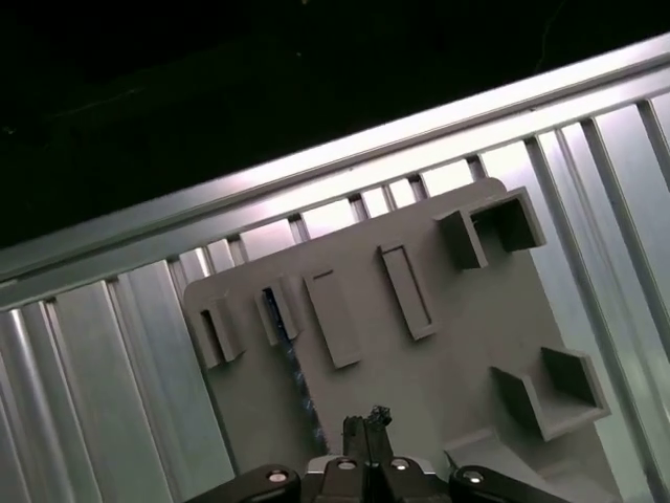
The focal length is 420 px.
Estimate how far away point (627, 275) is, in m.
0.260
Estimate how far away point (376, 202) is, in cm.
25.8
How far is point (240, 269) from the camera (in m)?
0.248
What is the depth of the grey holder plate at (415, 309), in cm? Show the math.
Real span ≈ 20.9 cm
Edges: (229, 448), (558, 333)
Span in pixels = √((558 - 229)² + (448 - 333)²) = 349 px
Distance = focal length · real span / span in pixels = 420 · 20.9 / 349 = 25.2 cm
